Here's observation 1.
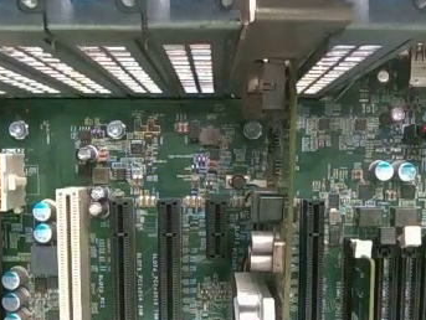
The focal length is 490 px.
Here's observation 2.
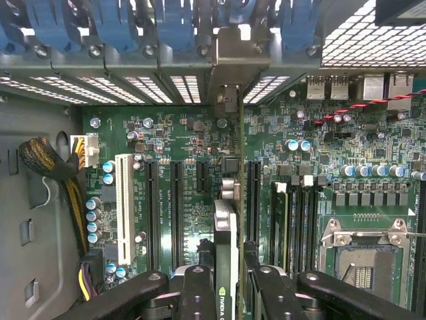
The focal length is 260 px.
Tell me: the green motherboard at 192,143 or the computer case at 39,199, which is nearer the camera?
the computer case

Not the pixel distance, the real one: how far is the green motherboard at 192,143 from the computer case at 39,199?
about 111 millimeters

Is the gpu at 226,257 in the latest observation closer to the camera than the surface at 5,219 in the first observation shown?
yes

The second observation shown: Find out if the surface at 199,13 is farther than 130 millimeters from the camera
no

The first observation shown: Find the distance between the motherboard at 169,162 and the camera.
about 213 millimeters

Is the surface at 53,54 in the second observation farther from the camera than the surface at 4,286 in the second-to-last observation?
no

